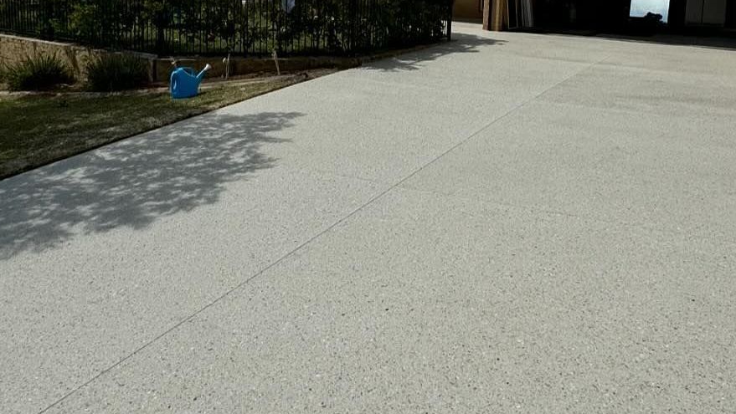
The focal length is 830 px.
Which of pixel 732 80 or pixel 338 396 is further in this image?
pixel 732 80

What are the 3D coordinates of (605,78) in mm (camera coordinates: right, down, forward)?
(3662, -1986, 12617)

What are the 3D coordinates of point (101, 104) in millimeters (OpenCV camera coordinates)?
(-3566, -1382, 11055)

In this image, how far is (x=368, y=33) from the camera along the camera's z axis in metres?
14.3

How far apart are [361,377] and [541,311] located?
119 cm

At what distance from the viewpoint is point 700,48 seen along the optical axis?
17.9 meters

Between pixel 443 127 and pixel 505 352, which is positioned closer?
pixel 505 352

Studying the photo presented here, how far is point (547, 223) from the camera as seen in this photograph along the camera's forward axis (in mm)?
5916

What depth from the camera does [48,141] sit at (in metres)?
8.68

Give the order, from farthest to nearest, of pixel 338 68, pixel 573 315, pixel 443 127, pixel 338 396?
1. pixel 338 68
2. pixel 443 127
3. pixel 573 315
4. pixel 338 396

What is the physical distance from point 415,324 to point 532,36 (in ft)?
51.5

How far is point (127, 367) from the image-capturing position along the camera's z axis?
3997mm

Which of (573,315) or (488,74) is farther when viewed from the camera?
(488,74)

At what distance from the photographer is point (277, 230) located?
583 centimetres

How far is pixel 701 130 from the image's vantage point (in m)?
9.00

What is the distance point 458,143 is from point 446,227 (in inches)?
101

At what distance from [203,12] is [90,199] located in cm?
681

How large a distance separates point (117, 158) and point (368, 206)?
291cm

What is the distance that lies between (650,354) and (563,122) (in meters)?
5.56

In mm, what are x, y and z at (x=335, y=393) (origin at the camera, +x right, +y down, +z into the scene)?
(-145, 834, 3737)

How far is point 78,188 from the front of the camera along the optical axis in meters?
6.97

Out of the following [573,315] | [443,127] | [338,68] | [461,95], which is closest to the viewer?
[573,315]

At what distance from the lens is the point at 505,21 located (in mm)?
20348
